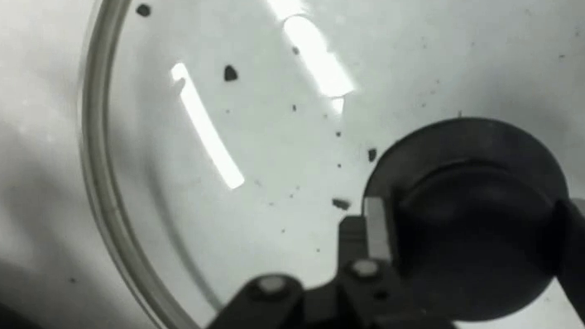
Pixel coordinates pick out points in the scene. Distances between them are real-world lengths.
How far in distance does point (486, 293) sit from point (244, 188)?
0.114 m

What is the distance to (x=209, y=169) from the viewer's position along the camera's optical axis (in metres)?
0.242

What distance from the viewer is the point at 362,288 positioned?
119 mm

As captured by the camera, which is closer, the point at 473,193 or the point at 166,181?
the point at 473,193

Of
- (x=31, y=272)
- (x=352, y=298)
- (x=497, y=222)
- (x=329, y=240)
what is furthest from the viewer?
(x=31, y=272)

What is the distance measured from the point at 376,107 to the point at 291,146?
3.6 centimetres

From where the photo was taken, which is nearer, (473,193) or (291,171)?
(473,193)

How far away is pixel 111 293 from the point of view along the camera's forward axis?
0.896 ft

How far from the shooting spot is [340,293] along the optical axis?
4.81 inches

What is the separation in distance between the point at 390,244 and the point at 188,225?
131mm

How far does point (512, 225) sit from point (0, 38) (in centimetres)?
20.3

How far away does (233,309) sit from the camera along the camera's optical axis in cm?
11.3

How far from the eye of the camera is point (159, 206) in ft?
0.829

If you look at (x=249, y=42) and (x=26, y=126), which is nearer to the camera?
(x=249, y=42)

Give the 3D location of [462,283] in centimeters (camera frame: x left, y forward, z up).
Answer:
(-4.4, 15.3, -3.1)

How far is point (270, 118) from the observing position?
229mm

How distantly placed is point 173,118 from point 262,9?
55 millimetres

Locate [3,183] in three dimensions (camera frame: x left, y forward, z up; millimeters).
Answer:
(119, 268, -8)

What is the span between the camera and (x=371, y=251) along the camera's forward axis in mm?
138

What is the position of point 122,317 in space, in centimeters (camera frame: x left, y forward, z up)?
(7.4, 27.5, -6.7)

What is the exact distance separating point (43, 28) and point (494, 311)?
0.629ft

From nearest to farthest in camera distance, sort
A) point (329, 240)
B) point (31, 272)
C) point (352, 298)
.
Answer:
point (352, 298), point (329, 240), point (31, 272)

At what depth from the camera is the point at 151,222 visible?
25.6 cm
